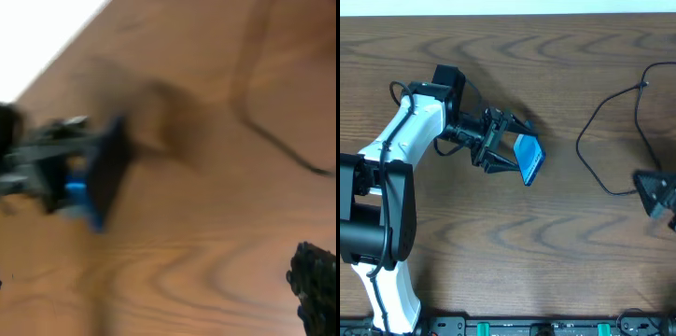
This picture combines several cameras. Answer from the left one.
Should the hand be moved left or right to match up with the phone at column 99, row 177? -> Left for the phone at column 99, row 177.
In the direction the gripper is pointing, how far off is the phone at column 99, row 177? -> 8.3 in in the pointing direction.
